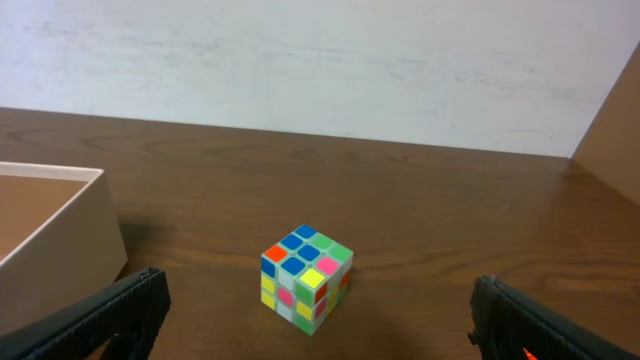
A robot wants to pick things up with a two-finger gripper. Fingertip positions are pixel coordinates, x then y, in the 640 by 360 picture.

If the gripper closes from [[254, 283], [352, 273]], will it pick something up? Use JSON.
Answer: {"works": true}

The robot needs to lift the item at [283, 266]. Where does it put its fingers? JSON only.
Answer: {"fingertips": [[257, 270], [355, 291]]}

